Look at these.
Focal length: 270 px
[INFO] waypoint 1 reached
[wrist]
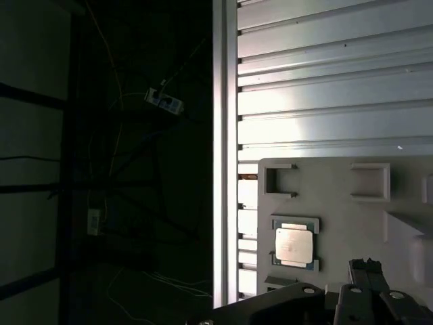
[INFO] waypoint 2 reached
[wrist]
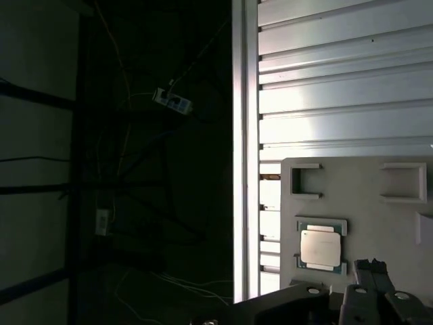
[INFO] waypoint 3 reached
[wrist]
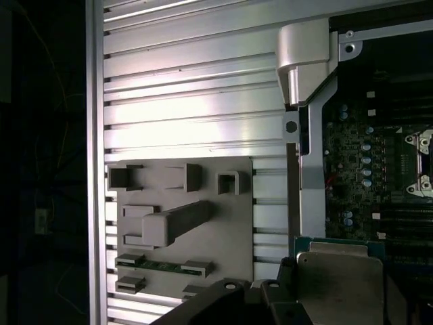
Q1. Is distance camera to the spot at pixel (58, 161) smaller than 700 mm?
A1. no

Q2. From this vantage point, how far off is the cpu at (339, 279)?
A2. 142 mm

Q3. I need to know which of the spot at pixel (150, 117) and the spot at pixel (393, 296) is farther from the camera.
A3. the spot at pixel (150, 117)

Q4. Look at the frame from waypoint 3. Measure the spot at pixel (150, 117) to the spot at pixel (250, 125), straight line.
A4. 144 mm

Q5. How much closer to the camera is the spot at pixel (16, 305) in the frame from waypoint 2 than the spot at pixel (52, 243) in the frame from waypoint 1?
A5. 216 mm

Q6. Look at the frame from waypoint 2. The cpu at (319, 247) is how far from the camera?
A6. 277 mm

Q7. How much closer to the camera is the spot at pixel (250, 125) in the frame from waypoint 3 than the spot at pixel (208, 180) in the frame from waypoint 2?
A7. 806 mm

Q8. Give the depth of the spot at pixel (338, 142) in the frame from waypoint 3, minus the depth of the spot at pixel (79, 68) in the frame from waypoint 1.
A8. -1117 mm

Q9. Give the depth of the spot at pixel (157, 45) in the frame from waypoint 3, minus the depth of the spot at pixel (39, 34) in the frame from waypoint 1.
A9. -925 mm

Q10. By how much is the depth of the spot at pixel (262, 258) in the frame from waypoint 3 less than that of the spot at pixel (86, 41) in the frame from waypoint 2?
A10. 1072 mm

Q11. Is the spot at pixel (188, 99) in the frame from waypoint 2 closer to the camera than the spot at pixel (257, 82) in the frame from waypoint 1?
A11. no

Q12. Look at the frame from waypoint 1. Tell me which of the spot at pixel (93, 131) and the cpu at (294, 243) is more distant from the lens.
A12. the spot at pixel (93, 131)

